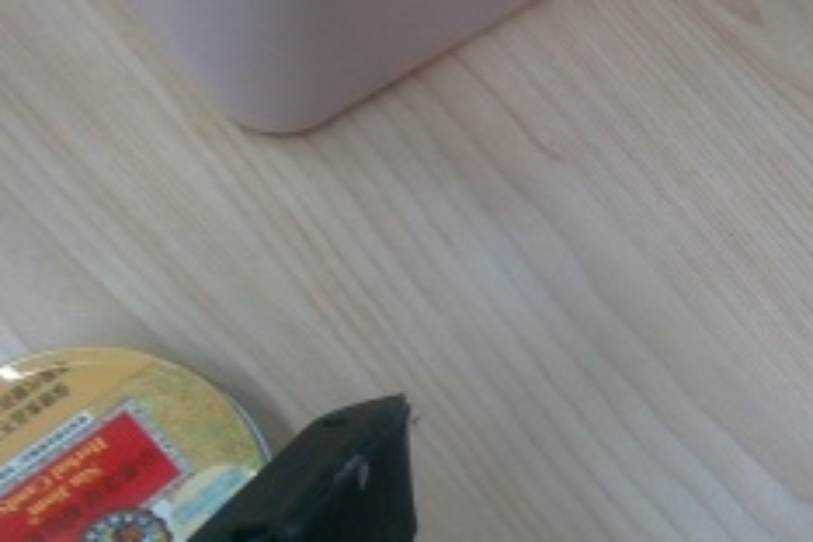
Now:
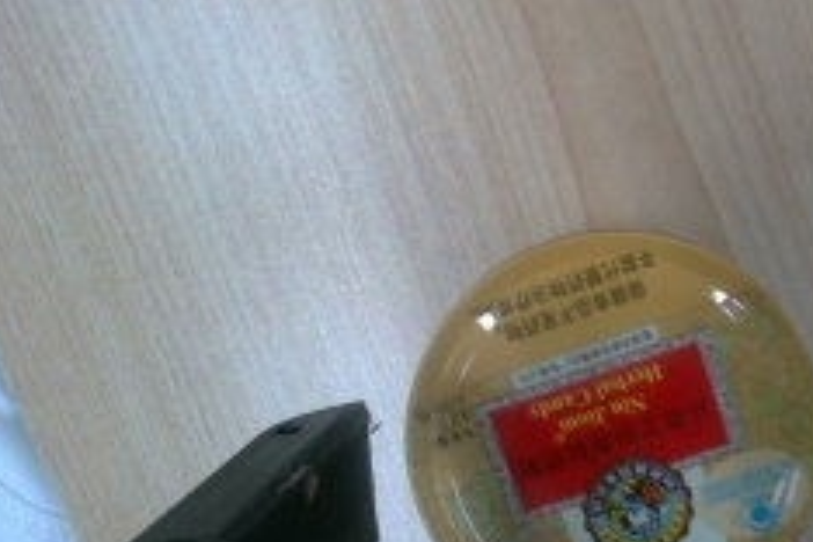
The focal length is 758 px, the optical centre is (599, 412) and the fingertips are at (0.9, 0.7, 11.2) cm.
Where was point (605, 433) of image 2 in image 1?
[73, 503]
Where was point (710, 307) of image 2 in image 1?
[126, 383]
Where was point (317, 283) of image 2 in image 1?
out of view
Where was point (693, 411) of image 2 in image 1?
[142, 461]
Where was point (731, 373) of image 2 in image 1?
[161, 423]
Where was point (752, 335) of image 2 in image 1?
[167, 391]
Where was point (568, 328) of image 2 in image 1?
[11, 437]
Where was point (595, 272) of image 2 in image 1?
[21, 389]
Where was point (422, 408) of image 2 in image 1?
out of view
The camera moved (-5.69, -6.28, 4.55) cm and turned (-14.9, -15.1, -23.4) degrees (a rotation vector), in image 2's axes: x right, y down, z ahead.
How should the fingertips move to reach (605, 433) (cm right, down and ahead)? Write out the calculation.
In image 1: (73, 503)
Lens distortion: small
Corrected for the turn = (73, 503) rotated by (14.9, 15.1, 23.4) degrees = (356, 151)
Shift in y = 151 - 433 = -282 px
Pixels from centre = 151 - 412 = -261 px
Depth = (focal length * move down - pixels from centre * move ahead) / shift = (758 * (-6.28) - (-261) * 4.55) / (-282) = (-4760.24 - (-1187.55)) / (-282) = -3572.69 / (-282) = 12.7 cm
Right of the camera = (x - centre x) * depth / focal length = (605 - 599) * 12.7 / 758 = 0.1 cm
Down from the camera = (y - centre y) * depth / focal length = (433 - 412) * 12.7 / 758 = 0.4 cm
From the fingertips = (right, down, depth) - fingertips = (0.1, 0.4, 12.7) - (0.9, 0.7, 11.2) = (-0.8, -0.3, 1.5) cm
Would the fingertips close on that exact spot? maybe
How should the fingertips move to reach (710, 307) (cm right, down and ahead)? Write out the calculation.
In image 1: (126, 383)
Lens distortion: small
Corrected for the turn = (126, 383) rotated by (14.9, 15.1, 23.4) degrees = (428, 56)
Shift in x = 428 - 710 = -282 px
Pixels from centre = 428 - 599 = -171 px
Depth = (focal length * move right - pixels from centre * move ahead) / shift = (758 * (-5.69) - (-171) * 4.55) / (-282) = (-4313.02 - (-778.05)) / (-282) = -3534.97 / (-282) = 12.5 cm
Right of the camera = (x - centre x) * depth / focal length = (710 - 599) * 12.5 / 758 = 1.8 cm
Down from the camera = (y - centre y) * depth / focal length = (307 - 412) * 12.5 / 758 = -1.7 cm
From the fingertips = (right, down, depth) - fingertips = (1.8, -1.7, 12.5) - (0.9, 0.7, 11.2) = (0.9, -2.4, 1.3) cm
Would the fingertips close on that exact spot? no
